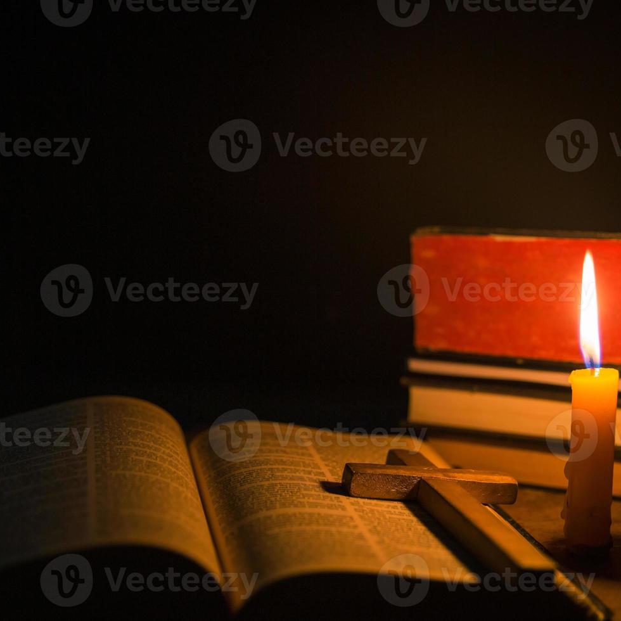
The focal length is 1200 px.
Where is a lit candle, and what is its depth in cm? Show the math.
Position in the image: (591, 433)
Edge pixels: (588, 550), (591, 254)
Apparent size = √((591 - 588)² + (550 - 254)²) = 296 px
Real size ≈ 13.7 cm
Depth = focal length · real size / apparent size = 1200 · 13.7 / 296 = 55.5 cm
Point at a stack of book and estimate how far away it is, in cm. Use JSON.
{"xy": [538, 347], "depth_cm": 68.0}
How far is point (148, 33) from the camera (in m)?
0.83
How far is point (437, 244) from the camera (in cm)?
68.5
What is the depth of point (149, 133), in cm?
84.1
